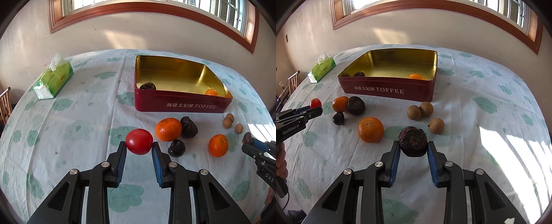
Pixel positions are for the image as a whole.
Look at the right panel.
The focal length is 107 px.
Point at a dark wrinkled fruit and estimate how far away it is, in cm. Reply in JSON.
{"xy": [413, 141], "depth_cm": 11.0}
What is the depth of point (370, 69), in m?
0.300
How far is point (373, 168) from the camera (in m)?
0.067
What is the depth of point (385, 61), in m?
0.327
